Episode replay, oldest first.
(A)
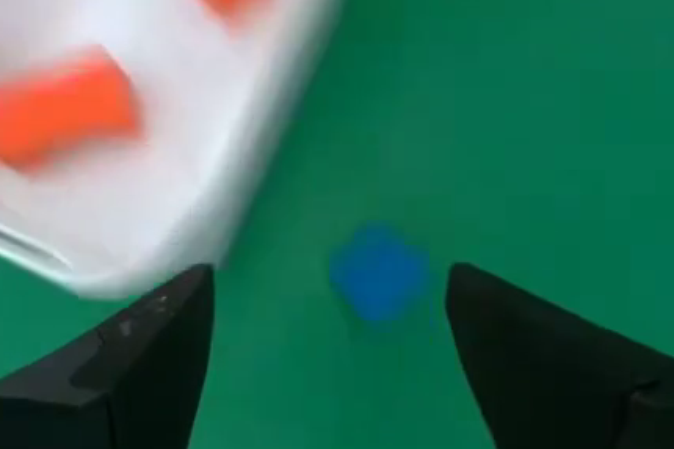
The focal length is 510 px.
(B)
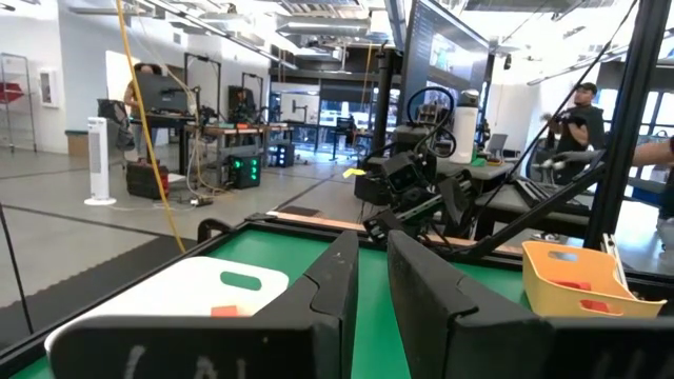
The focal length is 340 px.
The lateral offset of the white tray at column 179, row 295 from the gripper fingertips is 7.9 in left.
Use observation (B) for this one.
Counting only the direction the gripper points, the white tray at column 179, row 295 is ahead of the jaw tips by 9.4 in.
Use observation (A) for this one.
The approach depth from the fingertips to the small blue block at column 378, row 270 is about 4.0 in.
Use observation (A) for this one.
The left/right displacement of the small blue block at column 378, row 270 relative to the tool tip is 1.2 in right.
